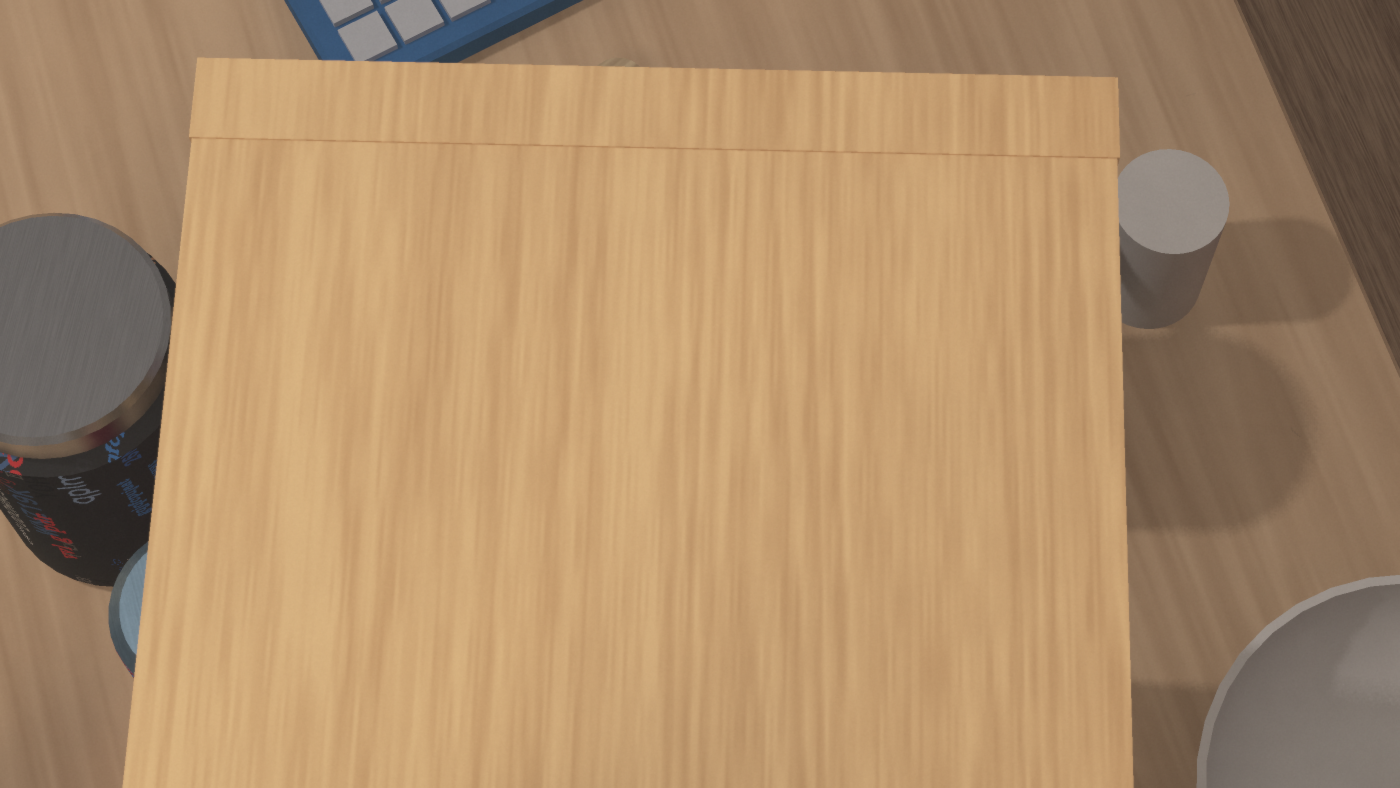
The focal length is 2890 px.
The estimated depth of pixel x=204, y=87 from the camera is 579 mm.
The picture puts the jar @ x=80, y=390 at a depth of 865 mm.
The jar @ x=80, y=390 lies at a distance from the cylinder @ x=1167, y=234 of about 357 mm.
